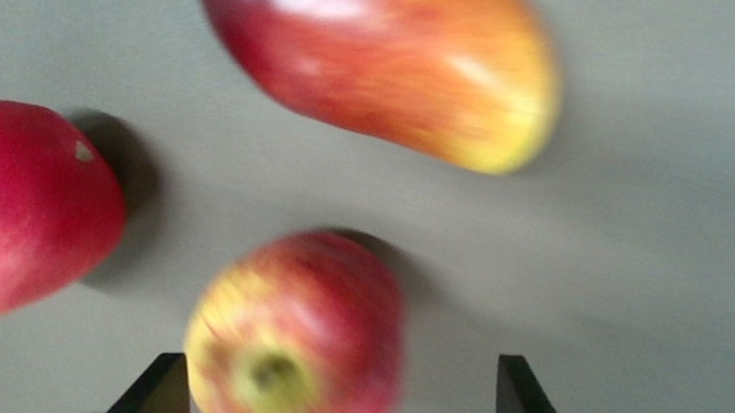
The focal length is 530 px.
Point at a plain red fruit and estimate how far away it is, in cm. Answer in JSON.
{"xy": [12, 205], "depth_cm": 16.8}
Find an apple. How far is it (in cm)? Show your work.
Location: (296, 350)
Opposite edges: (186, 350), (401, 350)
Size in pixels = 401 − 186 = 215 px
True size ≈ 6.7 cm
Depth = focal length × true size / size in pixels = 530 × 6.7 / 215 = 16.5 cm
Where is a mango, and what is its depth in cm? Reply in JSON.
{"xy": [374, 21], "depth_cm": 14.2}
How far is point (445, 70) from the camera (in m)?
0.146
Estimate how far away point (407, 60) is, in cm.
14.5
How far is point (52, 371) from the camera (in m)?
0.254
